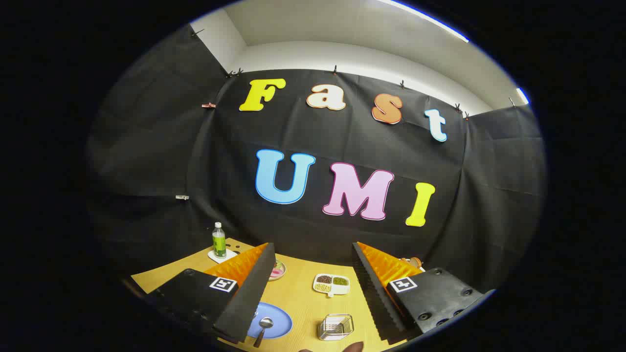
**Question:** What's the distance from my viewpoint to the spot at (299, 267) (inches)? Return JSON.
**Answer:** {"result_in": 27.7}

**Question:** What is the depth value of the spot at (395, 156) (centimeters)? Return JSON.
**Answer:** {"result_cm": 80.4}

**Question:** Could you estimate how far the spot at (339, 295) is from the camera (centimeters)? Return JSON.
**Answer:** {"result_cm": 48.5}

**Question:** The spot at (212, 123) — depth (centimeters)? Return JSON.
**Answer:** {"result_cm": 89.1}

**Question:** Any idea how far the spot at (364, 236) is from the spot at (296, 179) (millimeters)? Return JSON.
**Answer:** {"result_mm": 521}

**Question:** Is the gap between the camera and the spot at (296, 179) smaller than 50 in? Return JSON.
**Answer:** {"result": true}

